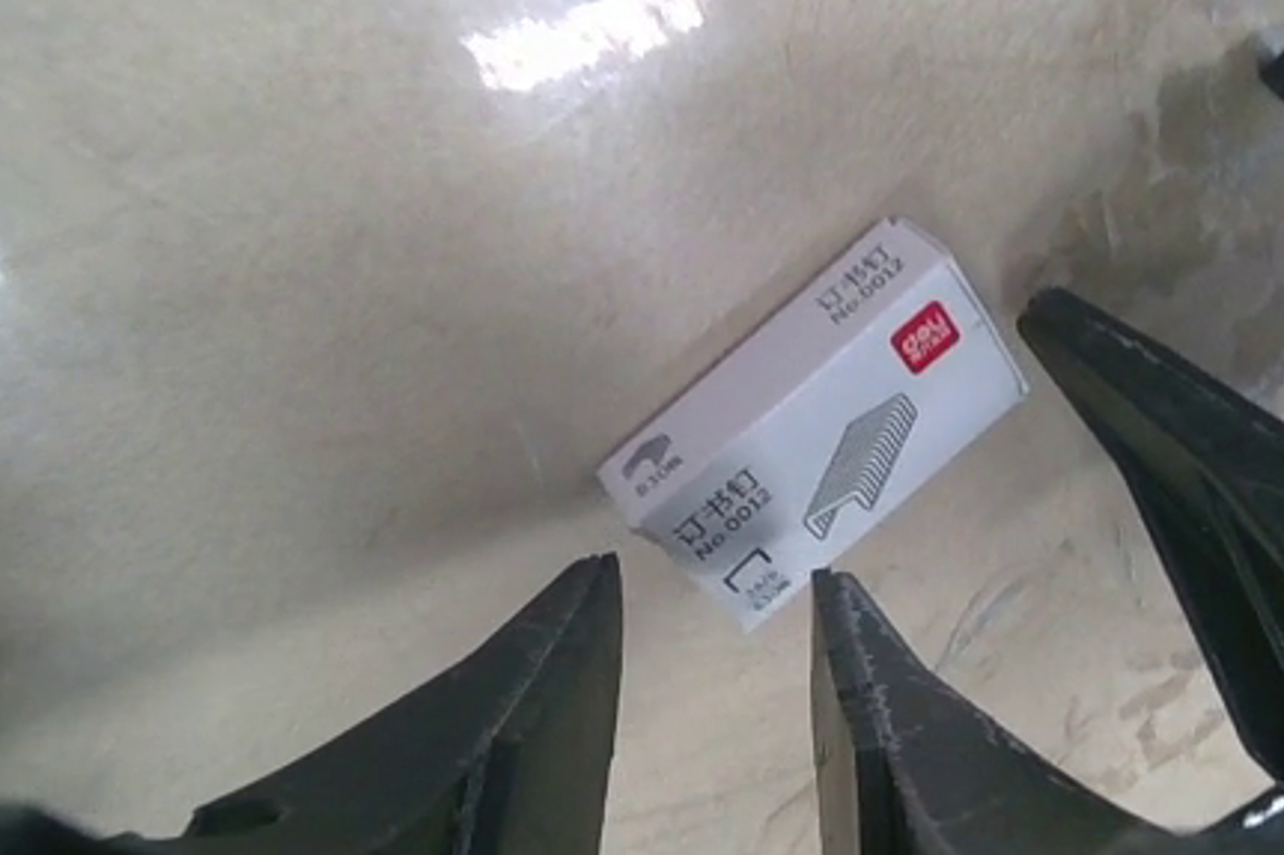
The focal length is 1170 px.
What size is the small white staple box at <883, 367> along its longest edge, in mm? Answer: Measured end to end, the small white staple box at <883, 367> is approximately 54 mm.
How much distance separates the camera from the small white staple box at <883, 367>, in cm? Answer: The estimated depth of the small white staple box at <883, 367> from the camera is 15.5 cm.
